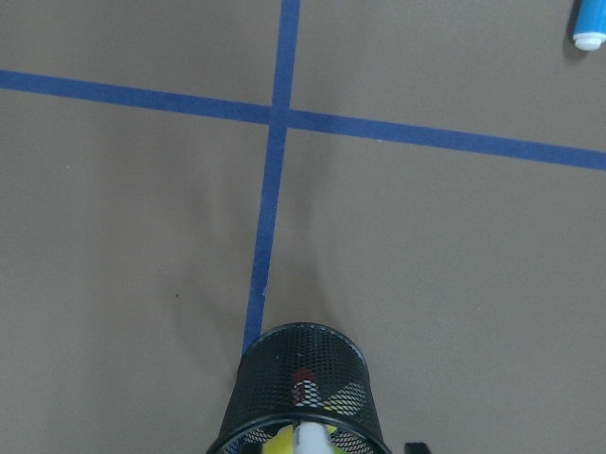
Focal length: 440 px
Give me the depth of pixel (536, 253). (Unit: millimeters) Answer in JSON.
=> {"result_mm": 257}
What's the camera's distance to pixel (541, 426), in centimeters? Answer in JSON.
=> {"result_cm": 28.0}
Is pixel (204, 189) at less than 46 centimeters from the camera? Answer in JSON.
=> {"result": true}
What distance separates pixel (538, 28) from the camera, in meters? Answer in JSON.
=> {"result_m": 0.233}
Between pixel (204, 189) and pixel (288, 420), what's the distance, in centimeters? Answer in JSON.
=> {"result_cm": 13.4}
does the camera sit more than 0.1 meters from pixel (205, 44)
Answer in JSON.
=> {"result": true}
